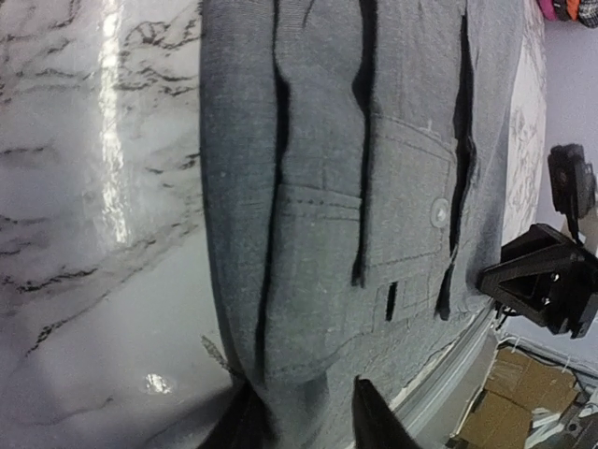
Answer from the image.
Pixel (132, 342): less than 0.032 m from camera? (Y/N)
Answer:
N.
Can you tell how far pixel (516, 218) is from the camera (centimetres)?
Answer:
Around 34.9 cm.
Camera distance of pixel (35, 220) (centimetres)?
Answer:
Around 4.5 cm.
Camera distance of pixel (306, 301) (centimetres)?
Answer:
Around 7.8 cm.
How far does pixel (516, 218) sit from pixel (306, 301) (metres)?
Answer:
Around 0.388 m.
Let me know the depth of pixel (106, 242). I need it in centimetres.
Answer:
Around 5.6 cm.
